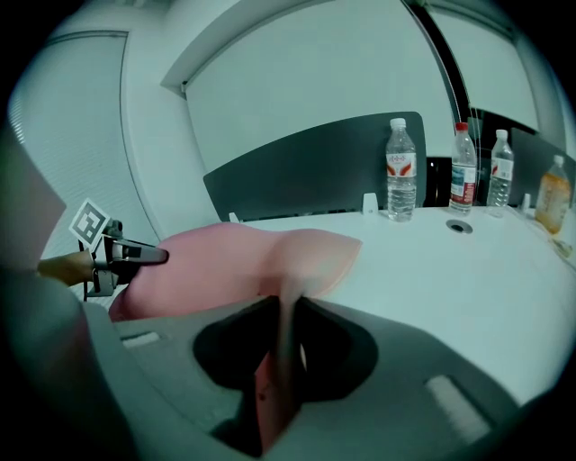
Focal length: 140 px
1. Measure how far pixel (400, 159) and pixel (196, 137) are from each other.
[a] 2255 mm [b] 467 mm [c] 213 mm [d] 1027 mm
[d]
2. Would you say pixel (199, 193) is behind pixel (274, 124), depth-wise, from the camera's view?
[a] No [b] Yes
[b]
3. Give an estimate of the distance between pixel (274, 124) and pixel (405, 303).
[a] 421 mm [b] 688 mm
[b]
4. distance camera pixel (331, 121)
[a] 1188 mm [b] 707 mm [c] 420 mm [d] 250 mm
[c]
